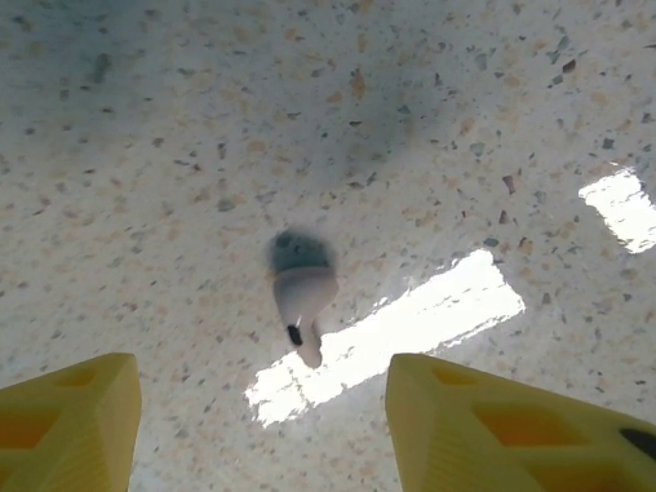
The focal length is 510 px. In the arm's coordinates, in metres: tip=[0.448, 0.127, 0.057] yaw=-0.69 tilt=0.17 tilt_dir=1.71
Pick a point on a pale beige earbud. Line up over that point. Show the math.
Pale beige earbud: at (301, 291)
Where the gripper would land: (278, 287)
Offset right in the picture ≈ 0.006 m
Offset up in the picture ≈ 0.000 m
Picture right, in the arm's axes = (cos(yaw), sin(yaw)) = (cos(-0.69), sin(-0.69)) = (0.771, -0.637)
Picture up, in the arm's axes = (-sin(yaw), cos(yaw)) = (0.637, 0.771)
Move = offset right · picture right + offset up · picture up = 0.006 · (0.771, -0.637) + 0.000 · (0.637, 0.771) = (0.005, -0.004) m
Target = tip + move = (0.448, 0.127) + (0.005, -0.004) = (0.453, 0.123) m
Distance to move = √(0.005² + (-0.004)²) = 0.006 m
Already lined up (within 0.02 m)? 0.006 < 0.02, so yes
